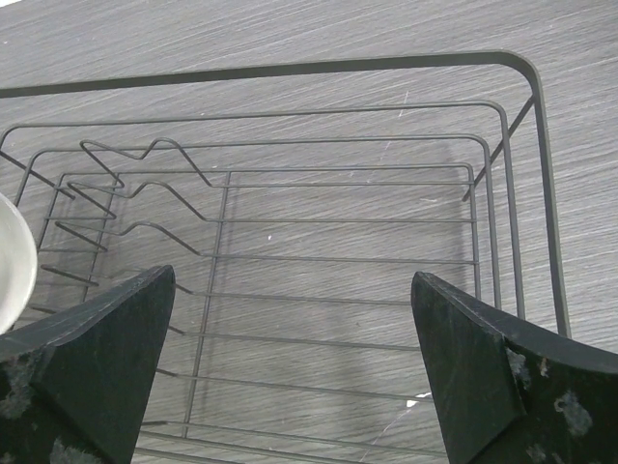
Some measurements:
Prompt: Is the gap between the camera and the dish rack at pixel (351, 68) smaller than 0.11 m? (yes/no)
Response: no

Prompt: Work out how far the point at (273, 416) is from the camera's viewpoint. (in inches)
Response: 11.6 in

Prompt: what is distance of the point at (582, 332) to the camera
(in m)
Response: 0.280 m

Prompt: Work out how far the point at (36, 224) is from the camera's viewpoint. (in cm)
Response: 39.7 cm

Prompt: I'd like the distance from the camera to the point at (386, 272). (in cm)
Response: 31.9 cm

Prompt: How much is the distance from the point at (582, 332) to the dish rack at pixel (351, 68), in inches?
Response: 9.1 in

